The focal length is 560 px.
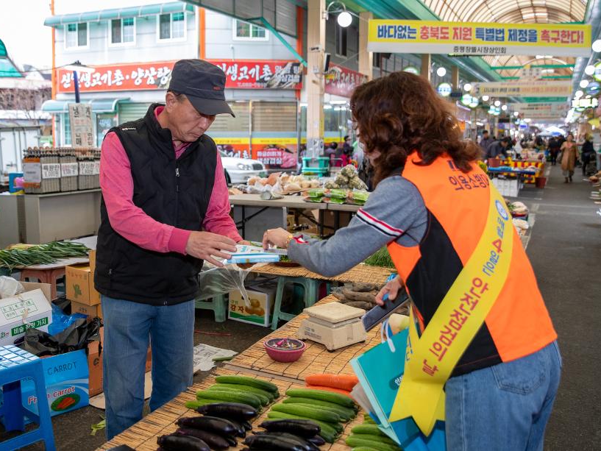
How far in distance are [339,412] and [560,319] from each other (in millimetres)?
4807

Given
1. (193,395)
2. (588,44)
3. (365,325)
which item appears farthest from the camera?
(588,44)

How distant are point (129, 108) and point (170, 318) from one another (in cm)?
2521

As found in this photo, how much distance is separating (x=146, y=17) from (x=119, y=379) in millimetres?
24887

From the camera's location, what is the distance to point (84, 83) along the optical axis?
87.2 ft

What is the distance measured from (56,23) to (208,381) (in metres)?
27.9

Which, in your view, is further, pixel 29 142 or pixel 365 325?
pixel 29 142

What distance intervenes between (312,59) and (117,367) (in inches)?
648

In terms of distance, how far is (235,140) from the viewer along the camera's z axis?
24.6 m

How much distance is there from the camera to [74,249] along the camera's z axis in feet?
19.9

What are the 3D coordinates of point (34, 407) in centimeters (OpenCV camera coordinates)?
(-185, 126, 391)

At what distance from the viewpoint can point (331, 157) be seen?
819 inches

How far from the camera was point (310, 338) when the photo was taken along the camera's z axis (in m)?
3.58

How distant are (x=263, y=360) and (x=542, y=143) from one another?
5206 cm

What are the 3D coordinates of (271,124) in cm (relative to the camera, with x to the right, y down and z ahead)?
(-125, -439, 2436)

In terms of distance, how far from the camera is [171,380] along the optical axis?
2809 mm

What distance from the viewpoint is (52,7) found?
26.8m

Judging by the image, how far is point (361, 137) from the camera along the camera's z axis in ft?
5.86

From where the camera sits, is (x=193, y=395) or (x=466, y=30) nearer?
(x=193, y=395)

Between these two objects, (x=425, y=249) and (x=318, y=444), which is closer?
(x=425, y=249)

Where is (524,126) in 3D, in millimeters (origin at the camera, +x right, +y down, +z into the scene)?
(26734, -11831, 66167)

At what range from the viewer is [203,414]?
2500 millimetres

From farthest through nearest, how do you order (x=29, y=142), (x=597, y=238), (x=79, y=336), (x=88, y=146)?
(x=29, y=142)
(x=597, y=238)
(x=88, y=146)
(x=79, y=336)
